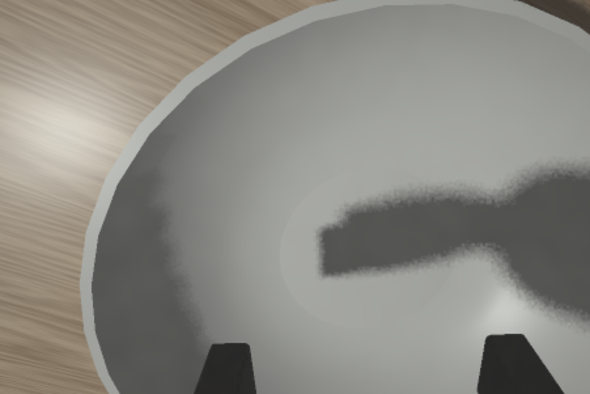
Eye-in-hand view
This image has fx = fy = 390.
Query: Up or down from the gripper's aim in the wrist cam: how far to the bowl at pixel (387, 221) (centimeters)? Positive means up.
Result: +1.8
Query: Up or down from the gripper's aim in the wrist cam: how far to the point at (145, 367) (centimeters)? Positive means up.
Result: -1.5
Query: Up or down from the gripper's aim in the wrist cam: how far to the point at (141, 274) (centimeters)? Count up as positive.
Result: +1.7
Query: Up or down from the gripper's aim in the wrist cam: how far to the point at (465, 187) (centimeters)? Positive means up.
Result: +3.2
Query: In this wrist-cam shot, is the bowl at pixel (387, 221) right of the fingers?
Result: Yes.
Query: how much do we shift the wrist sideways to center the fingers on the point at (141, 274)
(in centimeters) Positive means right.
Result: -7.1
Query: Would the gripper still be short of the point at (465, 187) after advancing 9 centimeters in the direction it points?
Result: No.
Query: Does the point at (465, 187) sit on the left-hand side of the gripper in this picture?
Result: No.
